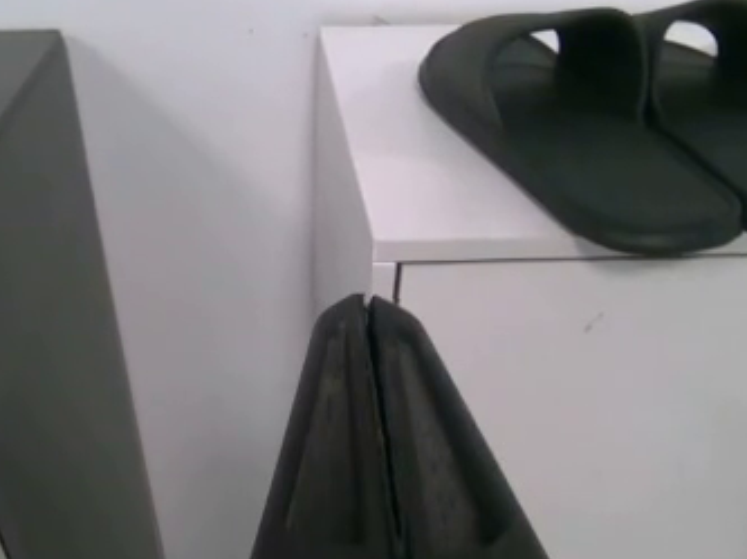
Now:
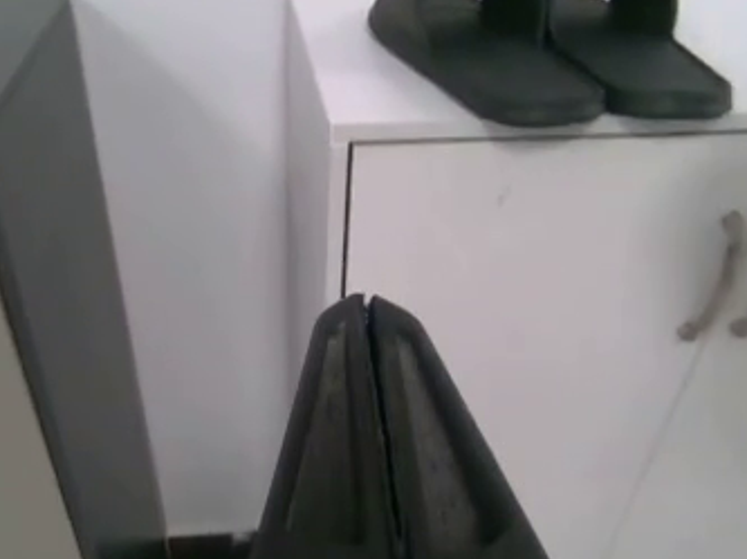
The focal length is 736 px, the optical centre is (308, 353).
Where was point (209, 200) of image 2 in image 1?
[224, 259]
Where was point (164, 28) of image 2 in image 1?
[175, 69]
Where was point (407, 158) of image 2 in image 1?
[471, 279]
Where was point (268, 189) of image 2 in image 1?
[291, 249]
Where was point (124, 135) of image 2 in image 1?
[128, 188]
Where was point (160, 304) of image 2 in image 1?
[168, 367]
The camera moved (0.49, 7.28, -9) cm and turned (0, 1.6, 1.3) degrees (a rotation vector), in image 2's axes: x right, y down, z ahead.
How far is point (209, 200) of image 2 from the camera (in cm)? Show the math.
In image 1: (224, 259)
Lens distortion: small
Corrected for the turn = (224, 259) rotated by (0, -1.6, -1.3) degrees = (201, 261)
Shift in y = 261 − 200 = 61 px
Pixels from centre = 261 − 353 = -92 px
Depth = (focal length × move down − pixels from centre × move ahead) ÷ shift = (736 × 7.28 − (-92) × (-9)) ÷ 61 = (5358.08 − 828) ÷ 61 = 4530.08 ÷ 61 = 74.3 cm
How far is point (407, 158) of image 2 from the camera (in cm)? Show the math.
In image 1: (471, 279)
Lens distortion: small
Corrected for the turn = (471, 279) rotated by (0, -1.6, -1.3) degrees = (448, 276)
Shift in y = 276 − 158 = 118 px
Pixels from centre = 276 − 353 = -77 px
Depth = (focal length × move down − pixels from centre × move ahead) ÷ shift = (736 × 7.28 − (-77) × (-9)) ÷ 118 = (5358.08 − 693) ÷ 118 = 4665.08 ÷ 118 = 39.5 cm
